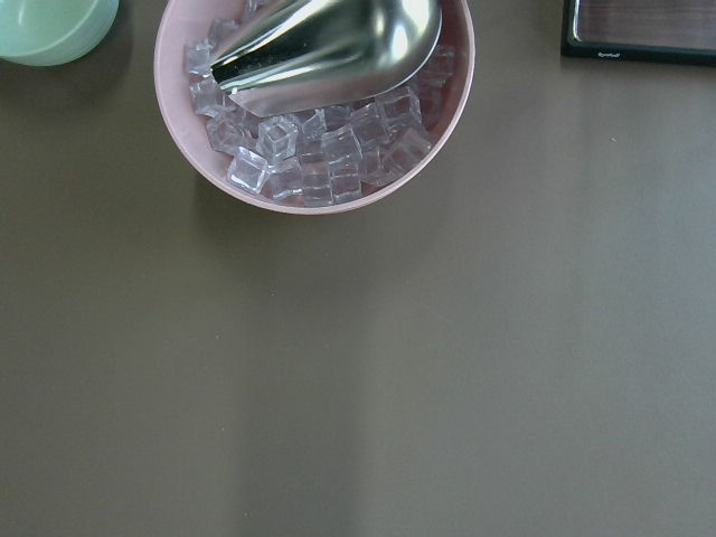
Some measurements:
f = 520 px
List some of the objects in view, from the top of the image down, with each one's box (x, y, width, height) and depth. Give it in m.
pink bowl: [154, 0, 321, 215]; 0.343 m
metal scoop: [211, 0, 231, 116]; 0.329 m
light green cup: [0, 0, 119, 66]; 0.430 m
black tray: [562, 0, 154, 65]; 0.388 m
clear ice cube: [208, 18, 31, 32]; 0.363 m
clear ice cube: [185, 39, 26, 38]; 0.356 m
clear ice cube: [418, 45, 37, 42]; 0.345 m
clear ice cube: [189, 77, 44, 40]; 0.356 m
clear ice cube: [376, 85, 46, 50]; 0.347 m
clear ice cube: [349, 103, 40, 48]; 0.348 m
clear ice cube: [323, 105, 28, 26]; 0.351 m
clear ice cube: [288, 109, 39, 32]; 0.352 m
clear ice cube: [206, 110, 47, 44]; 0.357 m
clear ice cube: [257, 116, 42, 46]; 0.356 m
clear ice cube: [321, 124, 40, 38]; 0.351 m
clear ice cube: [381, 128, 51, 45]; 0.336 m
clear ice cube: [227, 147, 41, 48]; 0.350 m
clear ice cube: [267, 157, 36, 43]; 0.358 m
clear ice cube: [329, 161, 32, 43]; 0.352 m
clear ice cube: [302, 162, 31, 45]; 0.358 m

